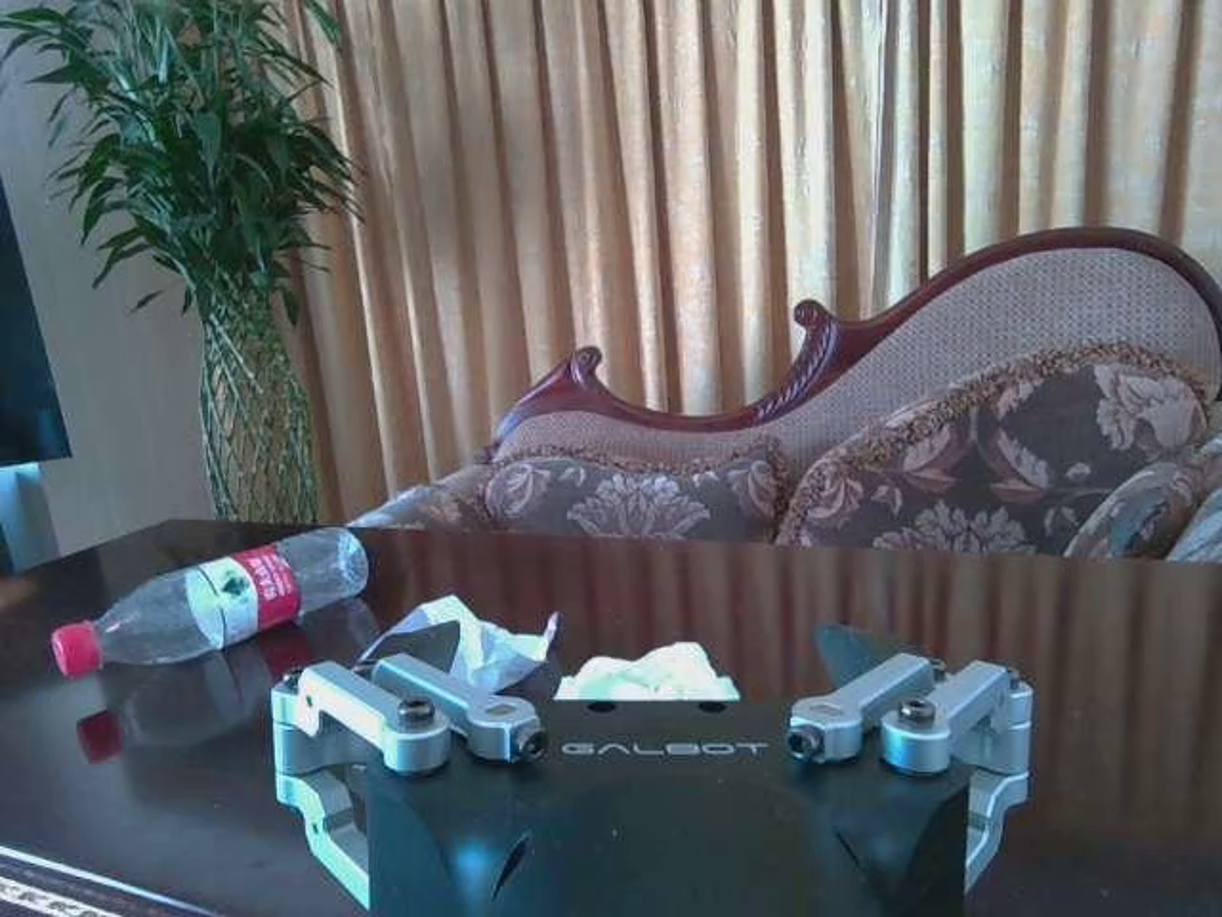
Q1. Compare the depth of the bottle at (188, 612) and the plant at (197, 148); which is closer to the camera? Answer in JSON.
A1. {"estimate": "bottle"}

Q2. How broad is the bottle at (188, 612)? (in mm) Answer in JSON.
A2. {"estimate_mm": 58}

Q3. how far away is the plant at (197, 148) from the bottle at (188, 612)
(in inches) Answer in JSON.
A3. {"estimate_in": 73.0}

